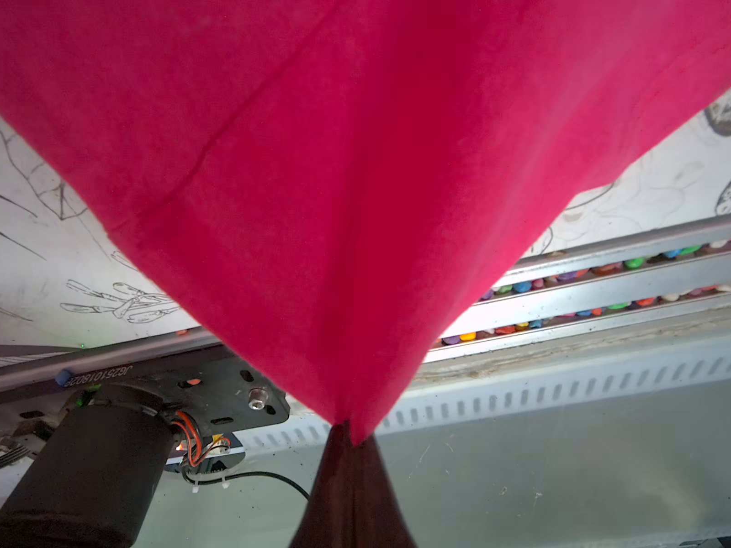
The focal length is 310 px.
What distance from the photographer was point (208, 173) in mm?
113

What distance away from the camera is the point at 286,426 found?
0.716ft

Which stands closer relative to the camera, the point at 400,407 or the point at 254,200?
the point at 254,200

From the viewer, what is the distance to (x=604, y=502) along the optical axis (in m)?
0.343

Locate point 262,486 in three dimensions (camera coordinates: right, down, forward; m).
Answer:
(-0.093, 0.180, 0.278)

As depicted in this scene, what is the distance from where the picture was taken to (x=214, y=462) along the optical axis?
20.1 centimetres

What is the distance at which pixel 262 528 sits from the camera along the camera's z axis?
1.086 ft

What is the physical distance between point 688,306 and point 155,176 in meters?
0.281

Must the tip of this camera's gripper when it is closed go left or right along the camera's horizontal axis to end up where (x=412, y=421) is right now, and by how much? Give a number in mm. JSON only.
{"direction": "right", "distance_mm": 38}

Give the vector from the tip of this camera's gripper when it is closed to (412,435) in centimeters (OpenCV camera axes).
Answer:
(4.0, 7.0, 14.8)

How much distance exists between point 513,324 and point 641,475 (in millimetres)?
267

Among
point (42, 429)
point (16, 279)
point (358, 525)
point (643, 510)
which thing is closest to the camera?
point (358, 525)

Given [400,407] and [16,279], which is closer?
[16,279]

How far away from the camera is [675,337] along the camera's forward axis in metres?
0.196

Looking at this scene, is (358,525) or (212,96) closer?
(358,525)

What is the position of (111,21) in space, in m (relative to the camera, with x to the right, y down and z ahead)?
(-0.076, -0.071, 0.087)

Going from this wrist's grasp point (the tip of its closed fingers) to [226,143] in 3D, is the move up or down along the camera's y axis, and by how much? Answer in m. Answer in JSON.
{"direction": "up", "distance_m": 0.093}

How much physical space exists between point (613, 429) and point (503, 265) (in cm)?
21.7

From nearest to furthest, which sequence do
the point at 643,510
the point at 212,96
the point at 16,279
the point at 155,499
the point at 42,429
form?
the point at 212,96
the point at 16,279
the point at 155,499
the point at 42,429
the point at 643,510

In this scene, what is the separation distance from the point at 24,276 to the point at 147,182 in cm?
9.2

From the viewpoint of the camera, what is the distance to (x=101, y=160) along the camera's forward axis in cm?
11.0

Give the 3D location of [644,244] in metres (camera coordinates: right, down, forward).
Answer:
(0.137, -0.014, 0.156)

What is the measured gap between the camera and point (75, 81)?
0.095m

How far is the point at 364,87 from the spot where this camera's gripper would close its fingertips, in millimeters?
107

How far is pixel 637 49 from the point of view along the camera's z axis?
10.4cm

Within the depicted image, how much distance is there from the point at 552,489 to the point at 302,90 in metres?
0.395

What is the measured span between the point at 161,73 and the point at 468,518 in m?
0.438
